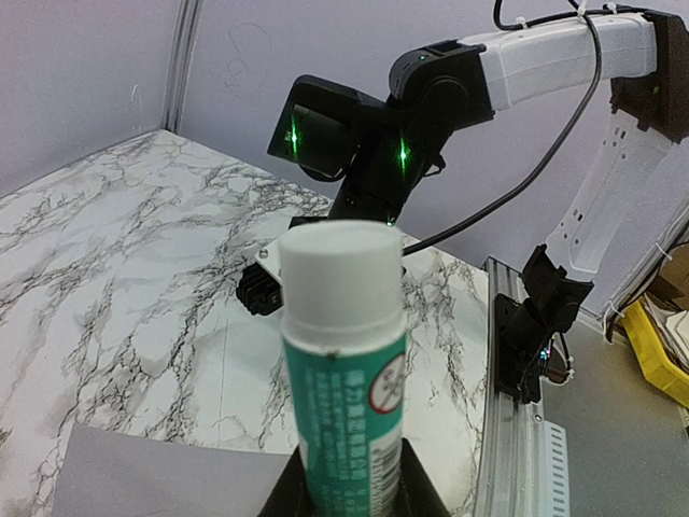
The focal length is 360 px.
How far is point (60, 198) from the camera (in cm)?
40.0
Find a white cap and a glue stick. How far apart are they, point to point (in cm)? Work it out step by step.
White cap: at (340, 274), depth ≈ 4.3 cm
Glue stick: at (342, 322), depth ≈ 4.5 cm
Offset across the image ≈ 0.6 cm
Depth offset = 4.5 - 4.3 = 0.2 cm
Straight-line distance = √(offset across the image² + depth offset²) = √(0.6² + 0.2²) = 0.6 cm
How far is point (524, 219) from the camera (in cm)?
60.5
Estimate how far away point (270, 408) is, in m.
0.299
